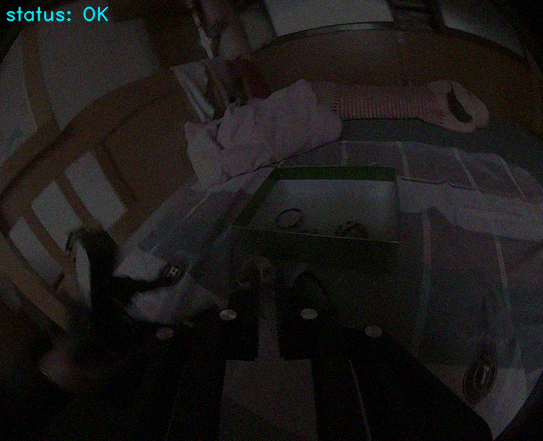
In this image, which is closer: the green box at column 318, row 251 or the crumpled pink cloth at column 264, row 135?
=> green box
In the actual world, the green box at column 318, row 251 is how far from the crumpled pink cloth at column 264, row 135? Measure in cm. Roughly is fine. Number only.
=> 46
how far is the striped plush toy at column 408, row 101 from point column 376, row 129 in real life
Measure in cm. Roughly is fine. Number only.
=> 25
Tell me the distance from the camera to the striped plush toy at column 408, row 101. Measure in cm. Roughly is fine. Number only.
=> 65
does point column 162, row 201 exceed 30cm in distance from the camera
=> Yes
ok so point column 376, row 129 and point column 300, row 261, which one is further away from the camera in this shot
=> point column 376, row 129
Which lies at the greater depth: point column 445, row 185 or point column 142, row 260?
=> point column 142, row 260
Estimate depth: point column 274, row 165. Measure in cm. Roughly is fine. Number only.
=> 65
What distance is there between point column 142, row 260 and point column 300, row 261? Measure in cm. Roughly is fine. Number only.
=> 42
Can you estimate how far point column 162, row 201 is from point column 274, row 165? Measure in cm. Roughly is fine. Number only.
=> 40
